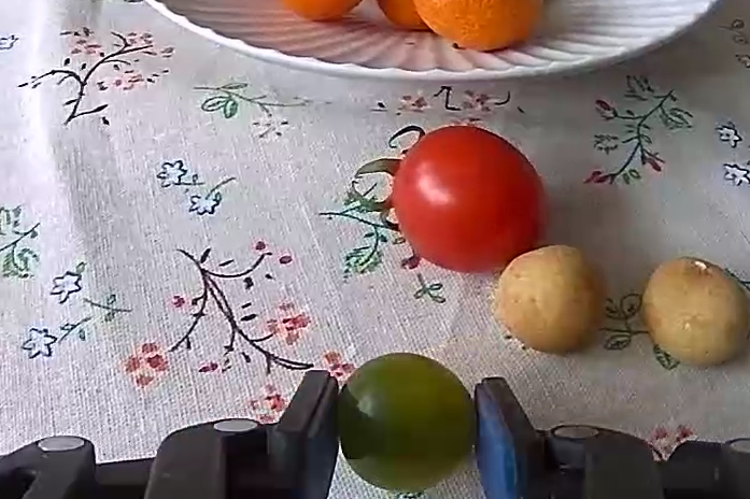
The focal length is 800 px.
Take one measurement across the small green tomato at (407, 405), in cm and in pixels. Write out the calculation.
True size ≈ 2.7 cm
Edge pixels: (407, 354), (407, 493)
Apparent size = 493 - 354 = 139 px
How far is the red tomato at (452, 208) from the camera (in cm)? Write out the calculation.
True size ≈ 3.4 cm
Edge pixels: (405, 239), (528, 160)
Apparent size = sqrt((528 - 405)^2 + (239 - 160)^2) = 146 px
Depth = focal length * true size / apparent size = 800 * 3.4 / 146 = 18.6 cm
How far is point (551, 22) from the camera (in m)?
0.24
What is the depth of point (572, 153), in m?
0.23
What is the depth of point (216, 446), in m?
0.10
